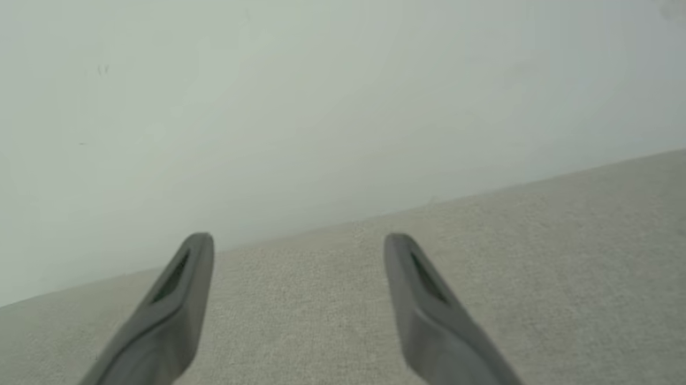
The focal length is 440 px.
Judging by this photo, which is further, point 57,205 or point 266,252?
point 57,205

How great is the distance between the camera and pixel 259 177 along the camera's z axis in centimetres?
66.7

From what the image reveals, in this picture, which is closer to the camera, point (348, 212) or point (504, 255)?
point (504, 255)

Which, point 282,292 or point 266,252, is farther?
point 266,252

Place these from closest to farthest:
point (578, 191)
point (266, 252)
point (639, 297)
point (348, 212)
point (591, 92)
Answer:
1. point (639, 297)
2. point (578, 191)
3. point (266, 252)
4. point (591, 92)
5. point (348, 212)

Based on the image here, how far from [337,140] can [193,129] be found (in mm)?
217

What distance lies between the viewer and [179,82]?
23.94 inches

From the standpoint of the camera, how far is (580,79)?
1.900ft

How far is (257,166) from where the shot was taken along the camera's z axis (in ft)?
2.162

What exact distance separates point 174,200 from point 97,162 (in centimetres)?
14.0

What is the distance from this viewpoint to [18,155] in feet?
2.214

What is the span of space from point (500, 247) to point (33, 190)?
757 mm

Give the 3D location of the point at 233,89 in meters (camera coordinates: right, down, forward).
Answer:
(-0.155, -0.146, 0.608)

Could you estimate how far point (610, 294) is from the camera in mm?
296

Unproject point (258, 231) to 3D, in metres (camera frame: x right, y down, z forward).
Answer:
(-0.142, 0.066, 0.710)

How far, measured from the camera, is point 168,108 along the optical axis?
0.626m

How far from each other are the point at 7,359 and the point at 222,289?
10.51 inches

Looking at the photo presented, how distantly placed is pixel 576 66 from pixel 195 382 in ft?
1.852

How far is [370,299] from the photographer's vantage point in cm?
35.0

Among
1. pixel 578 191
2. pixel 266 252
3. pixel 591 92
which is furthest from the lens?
pixel 591 92

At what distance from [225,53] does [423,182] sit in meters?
0.335

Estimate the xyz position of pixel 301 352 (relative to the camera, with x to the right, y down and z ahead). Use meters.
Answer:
(-0.031, 0.121, 0.316)

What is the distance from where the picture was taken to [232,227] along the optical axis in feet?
2.335
